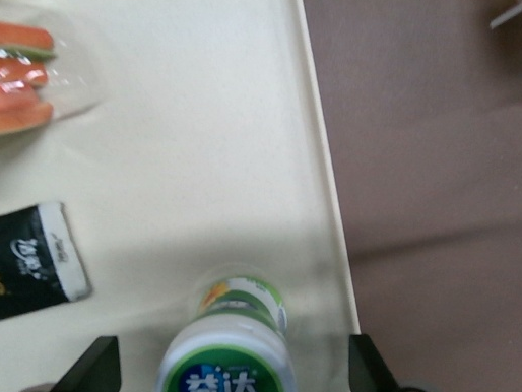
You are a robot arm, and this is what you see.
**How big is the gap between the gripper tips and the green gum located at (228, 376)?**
about 18 millimeters

